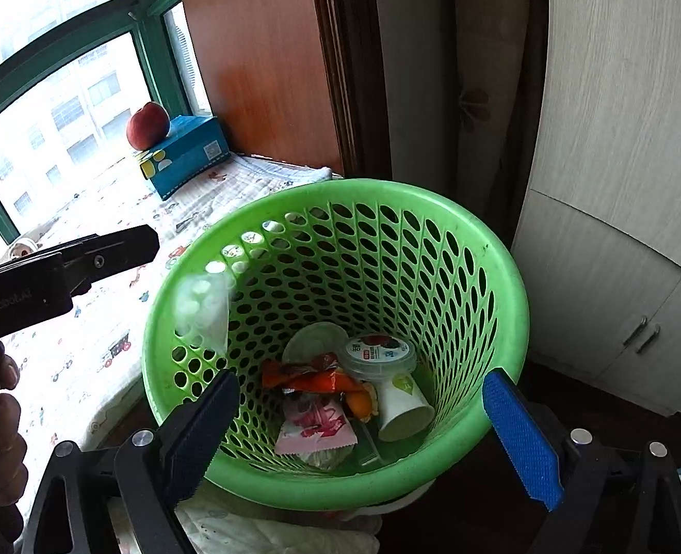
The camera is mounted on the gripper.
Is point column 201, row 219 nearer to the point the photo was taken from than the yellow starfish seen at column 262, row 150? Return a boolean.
I can't tell, because I don't see any yellow starfish.

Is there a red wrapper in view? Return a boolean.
true

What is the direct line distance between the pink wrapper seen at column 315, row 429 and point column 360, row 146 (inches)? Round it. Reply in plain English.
Close to 13 inches.

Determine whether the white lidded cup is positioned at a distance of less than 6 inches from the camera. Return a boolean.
false

